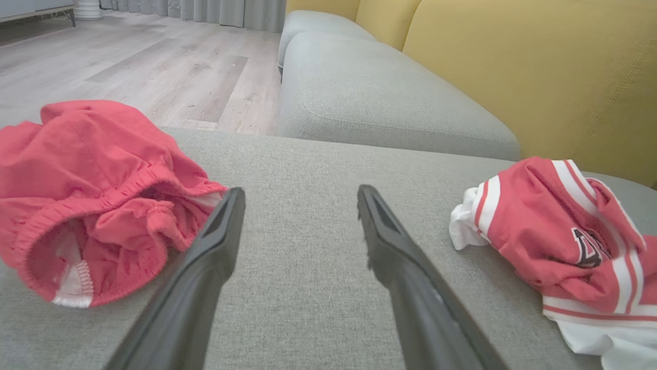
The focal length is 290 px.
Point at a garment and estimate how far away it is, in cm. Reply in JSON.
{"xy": [94, 196], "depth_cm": 19.4}
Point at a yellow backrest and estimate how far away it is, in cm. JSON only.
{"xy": [559, 55], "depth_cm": 65.6}
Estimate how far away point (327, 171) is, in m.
0.348
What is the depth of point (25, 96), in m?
1.201
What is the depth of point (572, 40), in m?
0.631
